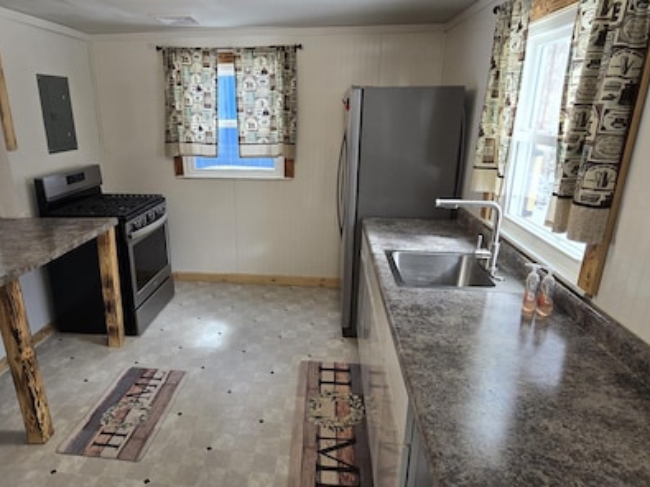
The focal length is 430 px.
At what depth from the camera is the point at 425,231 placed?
2.70 meters

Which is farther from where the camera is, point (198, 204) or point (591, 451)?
point (198, 204)

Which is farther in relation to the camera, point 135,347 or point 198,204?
point 198,204

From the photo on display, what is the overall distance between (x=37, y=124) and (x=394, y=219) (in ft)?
8.44

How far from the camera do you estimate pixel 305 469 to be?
6.57 feet

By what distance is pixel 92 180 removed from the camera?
3373 millimetres

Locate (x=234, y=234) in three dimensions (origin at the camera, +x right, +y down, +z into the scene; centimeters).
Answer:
(-89, -9, 404)

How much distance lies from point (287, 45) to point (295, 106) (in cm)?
49

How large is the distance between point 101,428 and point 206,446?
1.95 feet

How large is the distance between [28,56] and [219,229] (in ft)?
6.59

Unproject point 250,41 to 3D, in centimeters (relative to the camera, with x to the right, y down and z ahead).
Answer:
(-64, -169, 354)

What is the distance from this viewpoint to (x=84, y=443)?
203 centimetres

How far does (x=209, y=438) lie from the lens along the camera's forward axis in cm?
214

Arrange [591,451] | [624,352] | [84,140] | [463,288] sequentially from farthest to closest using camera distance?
[84,140] > [463,288] > [624,352] > [591,451]

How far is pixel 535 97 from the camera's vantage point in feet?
7.13

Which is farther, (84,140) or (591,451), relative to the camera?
(84,140)

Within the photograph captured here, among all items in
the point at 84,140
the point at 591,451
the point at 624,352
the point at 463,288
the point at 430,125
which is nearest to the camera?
the point at 591,451

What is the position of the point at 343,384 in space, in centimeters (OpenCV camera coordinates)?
(10, 87, 267)

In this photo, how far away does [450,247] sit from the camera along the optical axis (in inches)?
94.4

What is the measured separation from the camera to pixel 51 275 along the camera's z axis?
9.66 ft

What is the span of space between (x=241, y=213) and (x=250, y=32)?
5.09 ft

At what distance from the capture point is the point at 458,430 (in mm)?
1010

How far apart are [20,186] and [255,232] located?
1972 millimetres
